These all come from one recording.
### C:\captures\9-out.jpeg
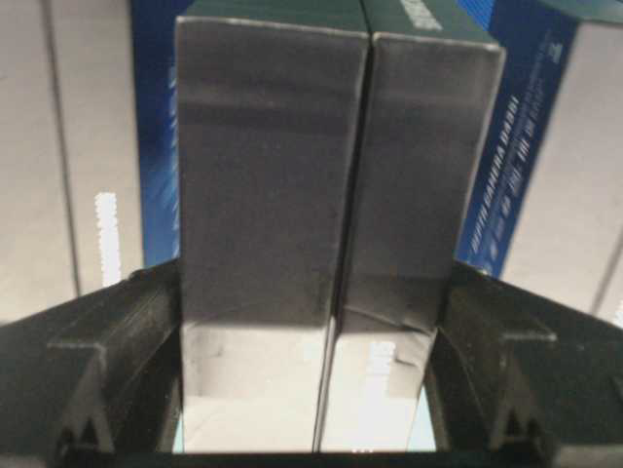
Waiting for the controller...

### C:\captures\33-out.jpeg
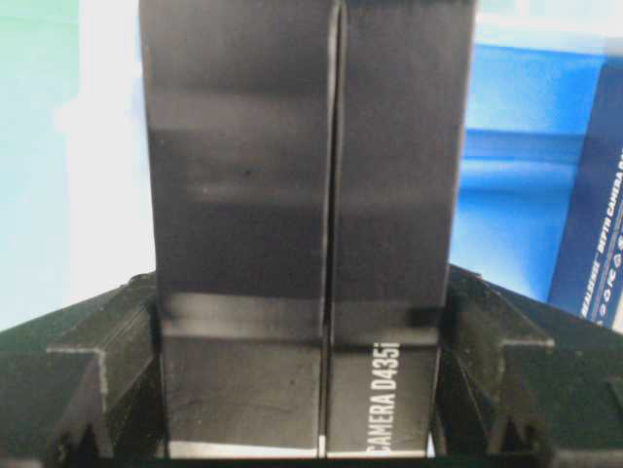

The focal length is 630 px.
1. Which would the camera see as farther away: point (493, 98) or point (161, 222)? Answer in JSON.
{"value": "point (493, 98)"}
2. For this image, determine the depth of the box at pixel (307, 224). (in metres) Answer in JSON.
{"value_m": 0.108}
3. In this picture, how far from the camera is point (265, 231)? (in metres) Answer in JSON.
{"value_m": 0.109}
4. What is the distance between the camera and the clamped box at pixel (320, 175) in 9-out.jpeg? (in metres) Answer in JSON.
{"value_m": 0.107}
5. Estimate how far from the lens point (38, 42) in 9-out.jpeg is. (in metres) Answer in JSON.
{"value_m": 0.162}
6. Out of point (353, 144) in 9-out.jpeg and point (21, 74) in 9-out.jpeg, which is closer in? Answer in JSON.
{"value": "point (353, 144) in 9-out.jpeg"}
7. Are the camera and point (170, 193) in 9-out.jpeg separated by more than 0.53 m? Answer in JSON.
{"value": false}
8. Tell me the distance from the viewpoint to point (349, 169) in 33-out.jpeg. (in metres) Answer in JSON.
{"value_m": 0.106}
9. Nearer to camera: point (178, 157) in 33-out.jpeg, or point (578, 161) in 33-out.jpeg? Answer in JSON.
{"value": "point (178, 157) in 33-out.jpeg"}
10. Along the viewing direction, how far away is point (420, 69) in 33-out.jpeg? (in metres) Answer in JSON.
{"value_m": 0.100}
